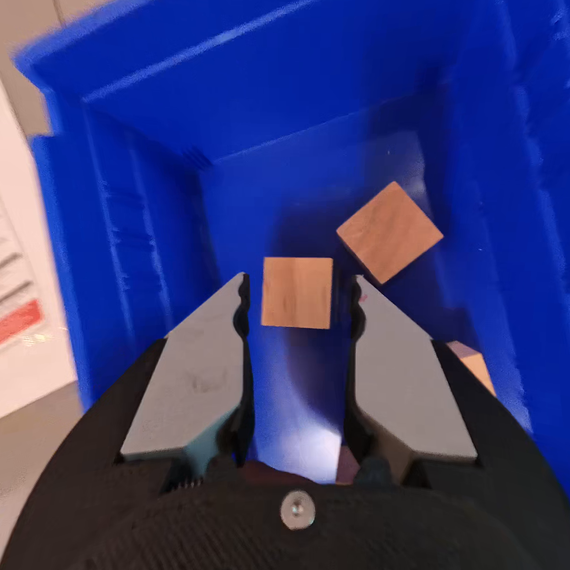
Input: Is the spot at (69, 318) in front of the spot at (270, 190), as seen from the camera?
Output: yes
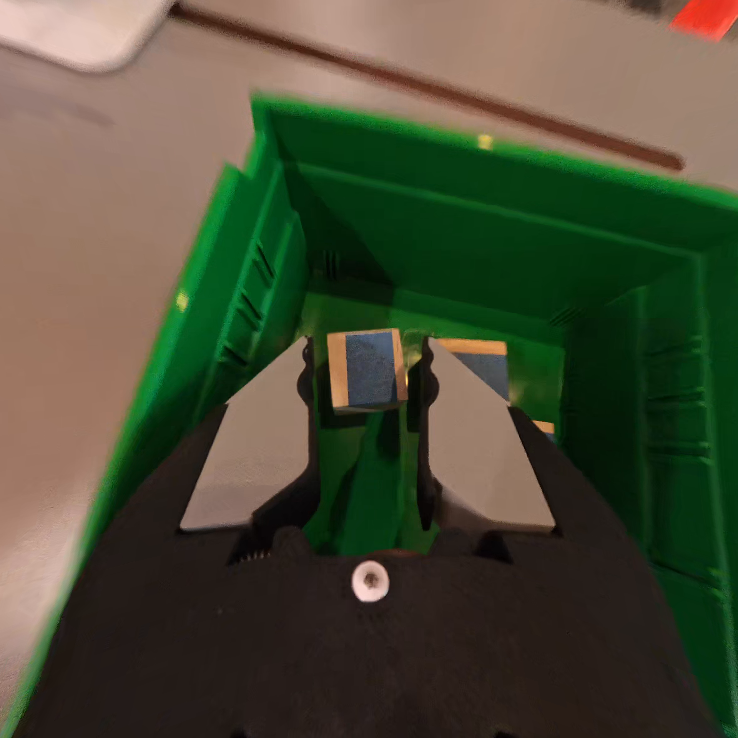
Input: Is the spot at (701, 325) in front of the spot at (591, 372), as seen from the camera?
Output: yes
